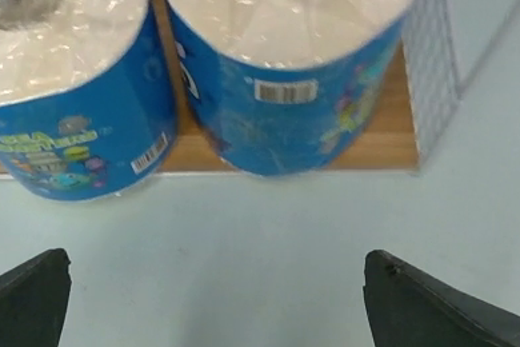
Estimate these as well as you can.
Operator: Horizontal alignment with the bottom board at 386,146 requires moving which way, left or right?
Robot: Right
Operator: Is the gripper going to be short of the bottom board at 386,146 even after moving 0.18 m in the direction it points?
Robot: No
